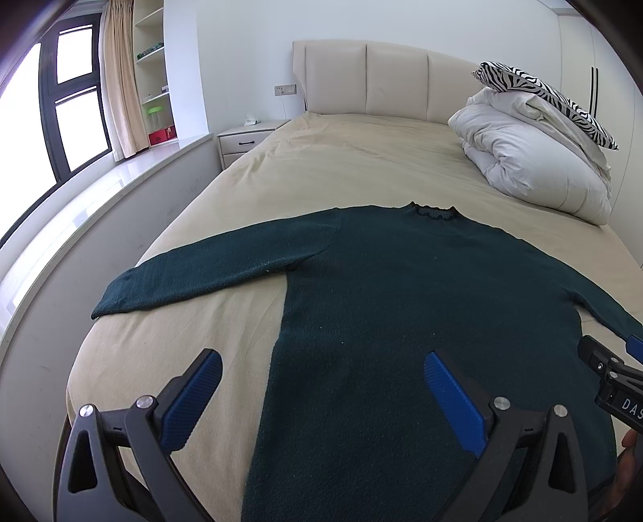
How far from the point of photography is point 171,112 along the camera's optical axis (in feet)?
4.803

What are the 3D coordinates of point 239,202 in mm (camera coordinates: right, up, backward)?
(-173, 155, -477)

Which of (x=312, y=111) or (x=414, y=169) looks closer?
(x=414, y=169)

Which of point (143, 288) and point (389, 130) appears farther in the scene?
point (389, 130)

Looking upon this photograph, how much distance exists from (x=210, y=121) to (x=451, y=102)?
1781 millimetres

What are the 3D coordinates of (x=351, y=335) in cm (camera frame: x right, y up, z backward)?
(2.9, -6.0, -24.9)

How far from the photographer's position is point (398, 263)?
1.061 feet

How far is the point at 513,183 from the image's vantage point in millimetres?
510

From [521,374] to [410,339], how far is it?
0.152 meters

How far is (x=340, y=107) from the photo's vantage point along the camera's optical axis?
1506 millimetres

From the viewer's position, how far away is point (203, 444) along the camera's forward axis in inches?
6.53

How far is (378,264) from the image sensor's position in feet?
1.059

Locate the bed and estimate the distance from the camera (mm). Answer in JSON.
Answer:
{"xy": [342, 160], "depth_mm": 668}

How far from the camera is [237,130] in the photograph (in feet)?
5.071

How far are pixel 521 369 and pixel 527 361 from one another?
1.7 cm

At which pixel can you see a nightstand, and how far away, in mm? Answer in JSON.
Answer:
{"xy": [245, 136], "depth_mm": 1505}

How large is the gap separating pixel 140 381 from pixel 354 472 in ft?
0.782

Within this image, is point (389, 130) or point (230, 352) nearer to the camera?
point (230, 352)

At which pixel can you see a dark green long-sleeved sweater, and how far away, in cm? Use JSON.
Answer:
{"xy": [422, 289], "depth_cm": 29.0}

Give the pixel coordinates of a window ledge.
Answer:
(80,209)

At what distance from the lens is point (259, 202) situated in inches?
18.63
